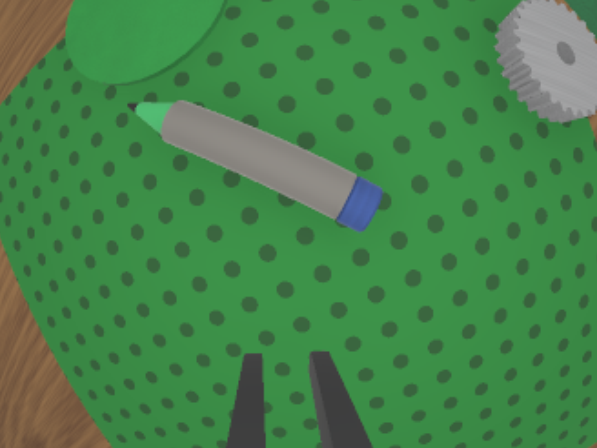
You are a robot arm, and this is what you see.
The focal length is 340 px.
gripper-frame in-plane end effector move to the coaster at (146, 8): 6.2 centimeters left, 13.7 centimeters up
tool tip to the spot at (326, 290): 3.8 centimeters
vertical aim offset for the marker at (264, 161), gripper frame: 6.3 centimeters up
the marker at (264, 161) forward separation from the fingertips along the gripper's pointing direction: 2.8 centimeters
